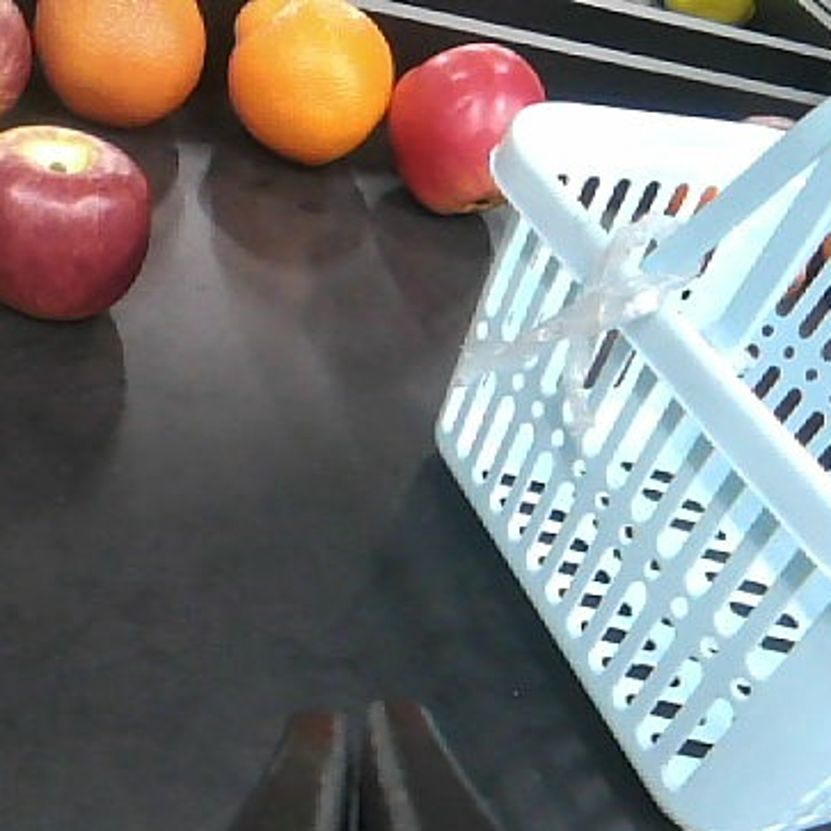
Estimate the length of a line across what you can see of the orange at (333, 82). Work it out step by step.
True size ~ 9.4 cm
Endpoints: (230, 82), (392, 82)
Size in the image = 392 - 230 = 162 px
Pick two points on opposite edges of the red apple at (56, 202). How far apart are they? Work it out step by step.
True size ~ 8.2 cm
Endpoints: (56, 127), (56, 319)
Size in the image = 319 - 127 = 192 px
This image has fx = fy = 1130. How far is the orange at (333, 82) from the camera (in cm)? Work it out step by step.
Distance = focal length * true size / size in the image = 1130 * 9.4 / 162 = 65.6 cm
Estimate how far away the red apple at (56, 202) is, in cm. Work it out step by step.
Distance = focal length * true size / size in the image = 1130 * 8.2 / 192 = 48.3 cm
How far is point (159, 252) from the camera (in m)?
0.577
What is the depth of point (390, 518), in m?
0.481
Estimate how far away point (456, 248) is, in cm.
67.6
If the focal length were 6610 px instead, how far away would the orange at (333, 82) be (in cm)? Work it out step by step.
Distance = focal length * true size / size in the image = 6610 * 9.4 / 162 = 383.5 cm
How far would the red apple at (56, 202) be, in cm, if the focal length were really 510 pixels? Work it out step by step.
Distance = focal length * true size / size in the image = 510 * 8.2 / 192 = 21.8 cm
